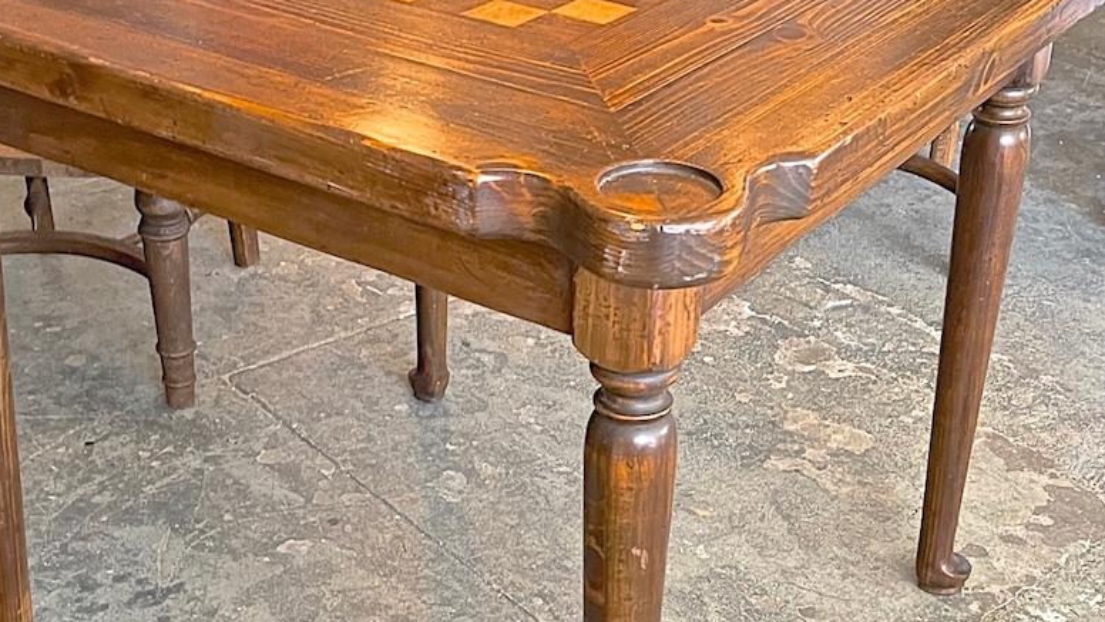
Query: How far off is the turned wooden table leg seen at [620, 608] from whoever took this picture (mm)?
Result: 2111 millimeters.
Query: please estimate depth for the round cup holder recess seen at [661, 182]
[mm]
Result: 1939 millimeters.
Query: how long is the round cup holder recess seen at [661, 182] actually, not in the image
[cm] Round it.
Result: 10 centimeters.
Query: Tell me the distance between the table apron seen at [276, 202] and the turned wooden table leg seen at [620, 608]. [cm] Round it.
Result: 48 centimeters.
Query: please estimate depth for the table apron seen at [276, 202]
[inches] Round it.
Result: 86 inches.
